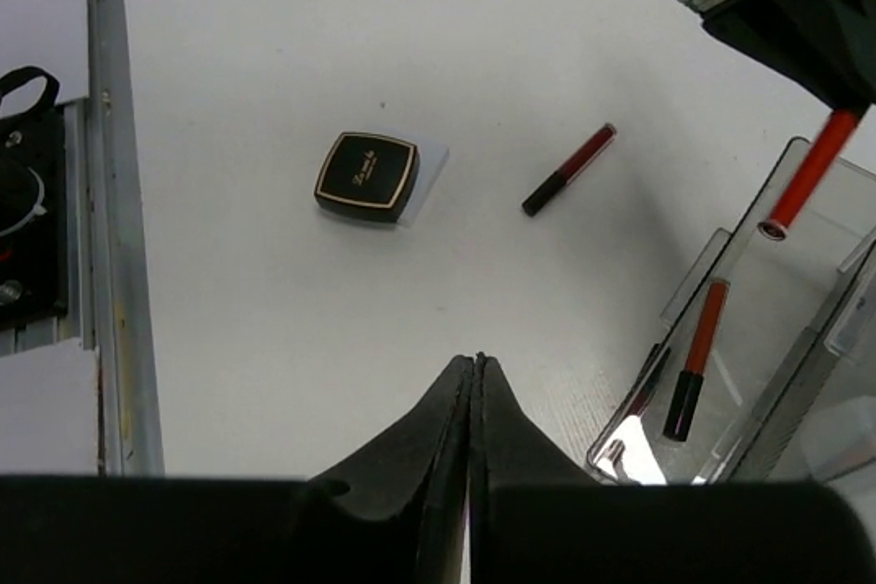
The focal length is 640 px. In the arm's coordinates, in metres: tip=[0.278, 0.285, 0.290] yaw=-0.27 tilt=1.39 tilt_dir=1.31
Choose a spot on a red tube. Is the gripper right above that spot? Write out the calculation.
Red tube: at (840, 126)
Going straight down, the gripper lands at: (495, 542)
Error right in the image: about 0.157 m
Error up in the image: about 0.150 m
Image right, in the arm's axes = (cos(yaw), sin(yaw)) = (cos(-0.27), sin(-0.27)) = (0.964, -0.267)
Image up, in the arm's axes = (-sin(yaw), cos(yaw)) = (0.267, 0.964)
Move = error right * image right + error up * image up = 0.157 * (0.964, -0.267) + 0.150 * (0.267, 0.964) = (0.191, 0.103) m
Goal = tip + move = (0.278, 0.285) + (0.191, 0.103) = (0.469, 0.388) m
Distance to move = sqrt(0.191^2 + 0.103^2) = 0.217 m
Lined up (within 0.02 m)? 0.217 >= 0.02, so no
